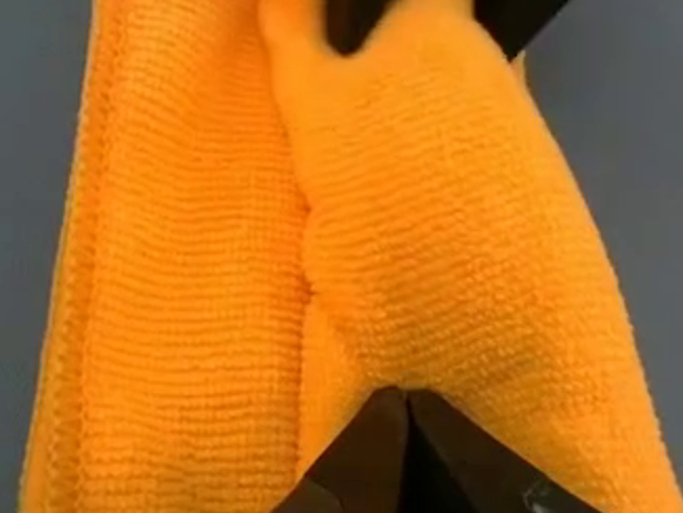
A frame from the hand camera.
<question>Please identify which of pixel (164, 64) and pixel (618, 465) is nearest the camera. Tell me briefly.</question>
<answer>Pixel (618, 465).</answer>
<question>How far does the camera sit from the thick roll at (457, 238) in centimetres? Tell me briefly.</question>
<answer>The depth is 11.1 cm.</answer>
<question>In this picture, how far from the camera is the flat strip at (164, 280) in centimetres? Tell me briefly.</question>
<answer>The camera is 12.3 cm from the flat strip at (164, 280).</answer>
<question>What's the 3D distance the flat strip at (164, 280) to the thick roll at (457, 238) in centimetres? Tell me briefly.</question>
<answer>Roughly 5.3 cm in a straight line.</answer>
